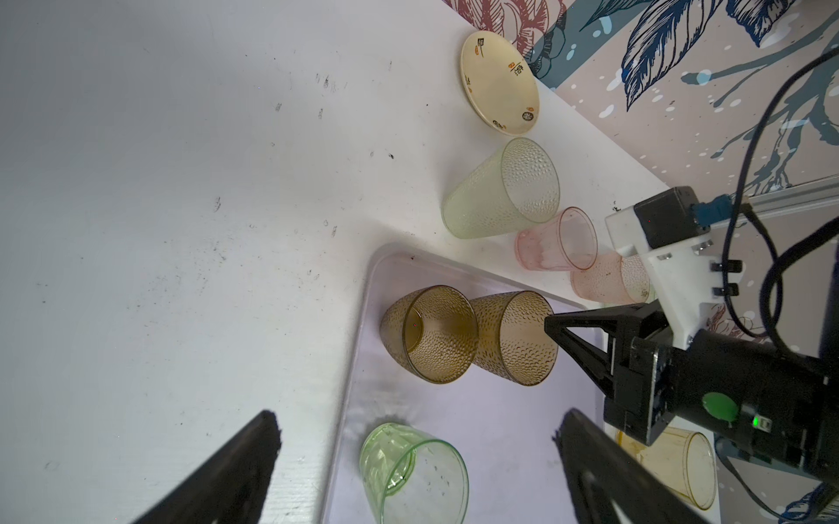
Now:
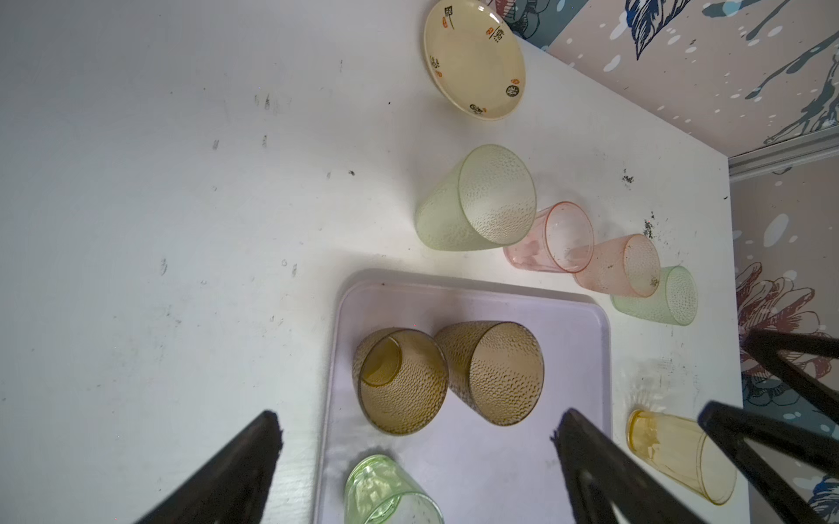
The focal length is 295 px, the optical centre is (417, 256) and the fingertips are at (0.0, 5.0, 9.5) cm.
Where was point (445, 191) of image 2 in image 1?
[486, 171]
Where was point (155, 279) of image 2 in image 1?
[207, 214]
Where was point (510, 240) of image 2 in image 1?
[538, 220]
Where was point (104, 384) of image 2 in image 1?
[144, 305]
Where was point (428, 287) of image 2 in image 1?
[451, 269]
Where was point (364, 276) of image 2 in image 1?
[395, 248]
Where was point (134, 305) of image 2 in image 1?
[185, 234]
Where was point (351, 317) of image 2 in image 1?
[380, 284]
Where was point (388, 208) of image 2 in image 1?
[420, 193]
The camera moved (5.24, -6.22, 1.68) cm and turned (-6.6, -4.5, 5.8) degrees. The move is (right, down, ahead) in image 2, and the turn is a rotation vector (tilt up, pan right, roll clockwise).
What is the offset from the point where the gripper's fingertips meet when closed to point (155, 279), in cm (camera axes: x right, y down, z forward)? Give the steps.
Match in image 1: (207, 214)
Lens distortion: small
Corrected for the turn = (207, 214) rotated by (6.6, 4.5, -5.8) degrees = (232, 202)
Shift in x = 232 − 155 = 77 px
Pixels from centre = 232 − 417 = -185 px
Depth = (focal length × move right − pixels from centre × move ahead) / shift = (295 × 5.24 − (-185) × 1.68) / 77 = (1545.8 − (-310.8)) / 77 = 1856.6 / 77 = 24.1 cm
Right of the camera = (x − centre x) × depth / focal length = (155 − 417) × 24.1 / 295 = -21.4 cm
Down from the camera = (y − centre y) × depth / focal length = (279 − 256) × 24.1 / 295 = 1.9 cm
Offset = (right, down, depth) − fingertips = (-21.4, 1.9, 24.1) − (0.0, 5.0, 9.5) = (-21.4, -3.1, 14.6) cm
If I closed now, would that point be between the fingertips? no
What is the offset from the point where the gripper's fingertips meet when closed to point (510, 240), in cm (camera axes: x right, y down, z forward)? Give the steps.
Match in image 1: (538, 220)
Lens distortion: small
Corrected for the turn = (538, 220) rotated by (6.6, 4.5, -5.8) degrees = (563, 169)
Shift in y = 169 − 240 = -71 px
Pixels from centre = 169 − 256 = -87 px
Depth = (focal length × move down − pixels from centre × move ahead) / shift = (295 × (-6.22) − (-87) × 1.68) / (-71) = (-1834.9 − (-146.16)) / (-71) = -1688.74 / (-71) = 23.8 cm
Right of the camera ≈ 7.5 cm
Down from the camera ≈ -1.1 cm
Offset = (right, down, depth) − fingertips = (7.5, -1.1, 23.8) − (0.0, 5.0, 9.5) = (7.5, -6.1, 14.3) cm
If I closed now, would that point be between the fingertips? no
